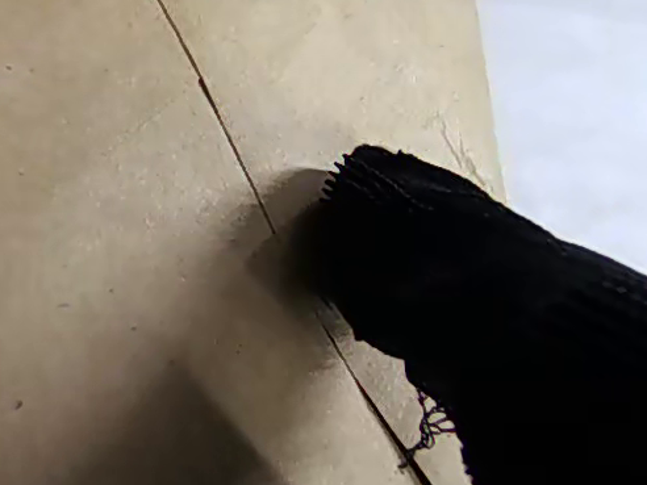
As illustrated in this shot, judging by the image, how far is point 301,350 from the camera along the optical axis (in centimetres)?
11.2

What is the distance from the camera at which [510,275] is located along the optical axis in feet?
0.252

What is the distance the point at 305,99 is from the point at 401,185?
0.098 feet

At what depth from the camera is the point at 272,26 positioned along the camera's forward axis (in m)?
0.121

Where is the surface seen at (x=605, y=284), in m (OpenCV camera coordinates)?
(0.026, 0.004, 0.072)

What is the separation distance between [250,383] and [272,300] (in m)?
0.013

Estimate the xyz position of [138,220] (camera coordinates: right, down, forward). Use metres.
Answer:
(-0.027, -0.003, 0.101)

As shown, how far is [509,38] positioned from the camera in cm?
56.3

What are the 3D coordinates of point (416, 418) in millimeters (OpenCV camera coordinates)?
(15, 29, 122)

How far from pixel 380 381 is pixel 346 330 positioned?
0.010 meters

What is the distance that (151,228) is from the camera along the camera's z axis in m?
0.102

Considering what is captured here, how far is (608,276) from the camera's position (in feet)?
0.239

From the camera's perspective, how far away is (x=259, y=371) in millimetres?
108

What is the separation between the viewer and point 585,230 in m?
0.532

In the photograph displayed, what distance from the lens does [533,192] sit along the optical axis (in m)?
0.532

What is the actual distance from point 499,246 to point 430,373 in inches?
0.65
